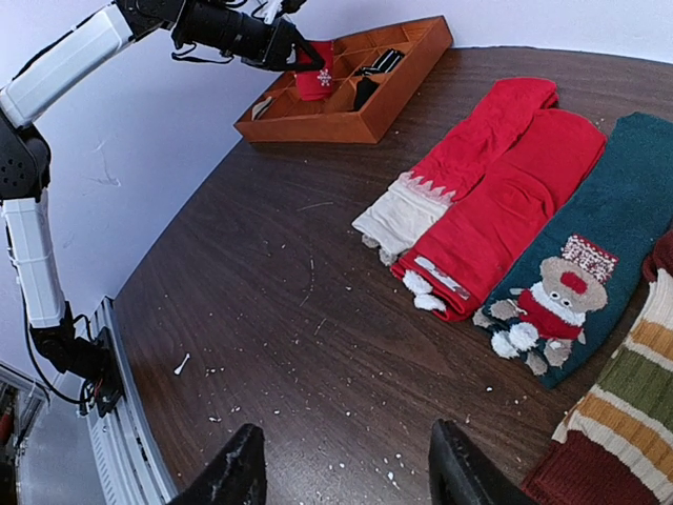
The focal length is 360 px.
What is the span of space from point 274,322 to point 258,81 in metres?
0.61

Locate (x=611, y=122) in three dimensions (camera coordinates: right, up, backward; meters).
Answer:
(0.269, 0.127, -0.270)

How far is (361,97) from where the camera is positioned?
45.5 centimetres

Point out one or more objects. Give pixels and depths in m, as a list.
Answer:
- crumb-strewn table (263, 315): 0.372 m

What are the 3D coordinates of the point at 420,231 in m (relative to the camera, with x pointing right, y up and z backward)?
(0.070, 0.016, -0.311)

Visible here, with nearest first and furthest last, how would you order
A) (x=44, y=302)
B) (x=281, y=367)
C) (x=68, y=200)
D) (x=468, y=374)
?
(x=468, y=374), (x=281, y=367), (x=44, y=302), (x=68, y=200)

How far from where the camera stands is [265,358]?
0.34 metres

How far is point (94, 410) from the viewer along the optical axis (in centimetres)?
44.5

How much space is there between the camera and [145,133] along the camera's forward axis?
0.62m

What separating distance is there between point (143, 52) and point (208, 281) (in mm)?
490

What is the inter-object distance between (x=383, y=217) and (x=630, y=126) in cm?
26.2

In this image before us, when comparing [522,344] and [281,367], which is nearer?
[522,344]

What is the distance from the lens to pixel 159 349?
441mm

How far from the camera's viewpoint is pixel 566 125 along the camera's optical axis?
0.924ft

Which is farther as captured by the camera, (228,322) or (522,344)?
(228,322)

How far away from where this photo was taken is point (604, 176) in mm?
239

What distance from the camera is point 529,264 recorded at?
239mm

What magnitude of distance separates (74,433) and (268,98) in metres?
0.72
